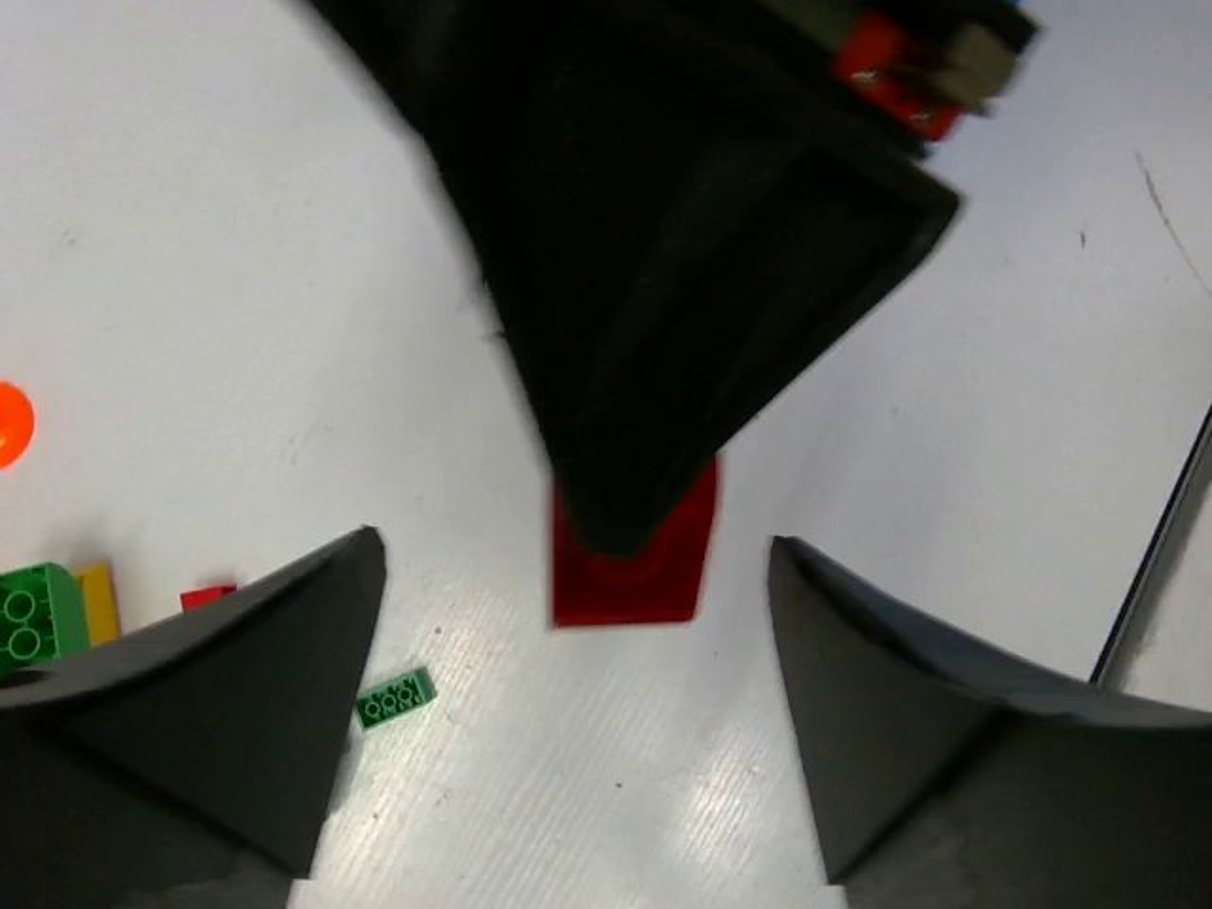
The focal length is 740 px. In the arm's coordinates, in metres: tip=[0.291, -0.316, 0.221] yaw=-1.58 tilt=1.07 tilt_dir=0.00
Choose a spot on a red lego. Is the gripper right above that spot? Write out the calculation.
Red lego: pixel (646, 588)
Spot straight below the gripper: (574, 547)
Gap right in the image ~ 0.015 m
Gap up in the image ~ -0.007 m
Image right, in the arm's axes = (cos(yaw), sin(yaw)) = (cos(-1.58), sin(-1.58)) = (-0.009, -1.000)
Image up, in the arm's axes = (-sin(yaw), cos(yaw)) = (1.000, -0.009)
Move = gap right * image right + gap up * image up = 0.015 * (-0.009, -1.000) + (-0.007) * (1.000, -0.009) = (-0.007, -0.015) m
Target = tip + move = (0.291, -0.316) + (-0.007, -0.015) = (0.284, -0.331) m
Length of the move = sqrt((-0.007)**2 + (-0.015)**2) = 0.017 m
Lined up (within 0.02 m)? 0.017 < 0.02, so yes
